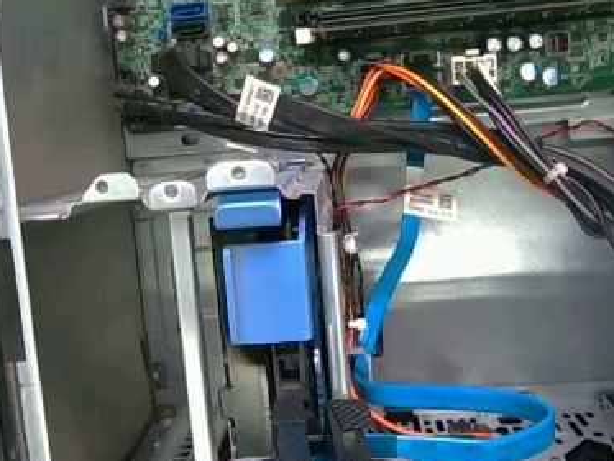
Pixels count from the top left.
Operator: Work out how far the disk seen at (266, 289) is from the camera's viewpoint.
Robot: 17.1 centimeters
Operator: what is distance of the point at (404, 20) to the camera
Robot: 27.5 centimeters
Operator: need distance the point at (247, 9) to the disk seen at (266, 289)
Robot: 17.3 centimeters
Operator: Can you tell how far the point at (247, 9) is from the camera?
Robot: 29.6 centimeters
